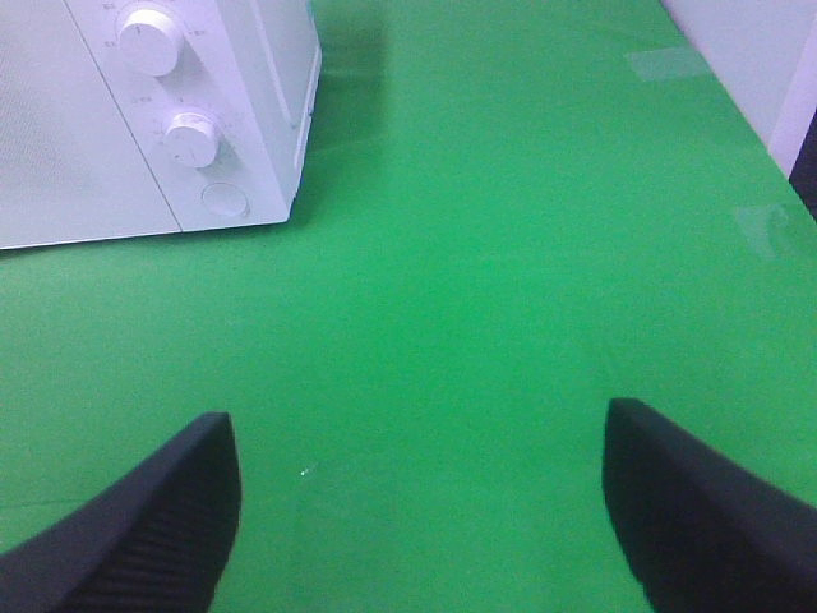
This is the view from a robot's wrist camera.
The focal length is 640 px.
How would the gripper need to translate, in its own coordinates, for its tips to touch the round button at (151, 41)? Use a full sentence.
The three-part move needed to put the fingertips on the round button at (151, 41) is 6.0 in left, 2.8 in up and 13.0 in forward.
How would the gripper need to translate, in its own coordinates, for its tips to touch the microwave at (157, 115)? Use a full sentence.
The three-part move needed to put the fingertips on the microwave at (157, 115) is 6.7 in left, 0.8 in up and 14.6 in forward.
